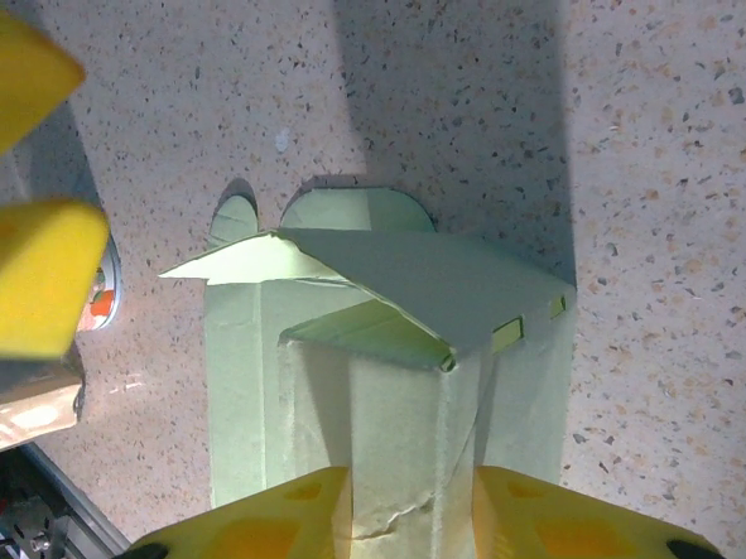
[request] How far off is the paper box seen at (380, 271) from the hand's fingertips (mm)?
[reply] Looks like 44 mm.
